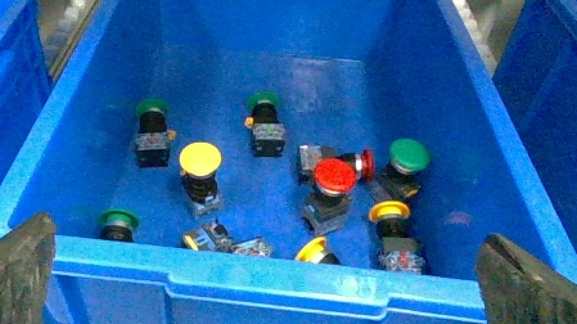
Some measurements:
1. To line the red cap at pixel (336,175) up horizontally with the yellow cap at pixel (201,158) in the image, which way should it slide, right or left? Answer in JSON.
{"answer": "left"}
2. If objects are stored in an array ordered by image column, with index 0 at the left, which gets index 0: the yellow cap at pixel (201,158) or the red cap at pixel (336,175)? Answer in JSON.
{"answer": "the yellow cap"}
